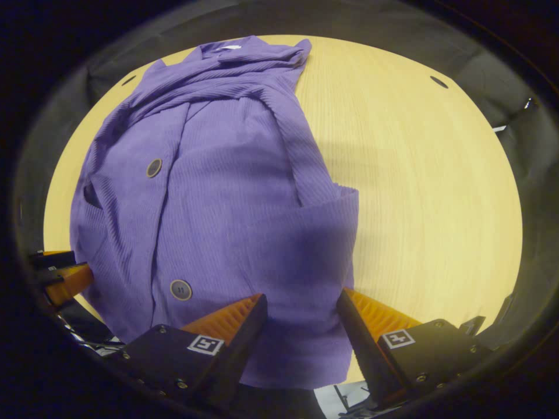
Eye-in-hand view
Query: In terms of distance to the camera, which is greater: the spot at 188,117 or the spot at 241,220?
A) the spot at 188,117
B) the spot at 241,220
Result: A
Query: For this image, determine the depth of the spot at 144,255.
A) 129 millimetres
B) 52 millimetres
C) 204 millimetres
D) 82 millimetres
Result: A
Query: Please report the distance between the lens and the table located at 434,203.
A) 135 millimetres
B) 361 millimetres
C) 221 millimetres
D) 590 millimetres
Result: A
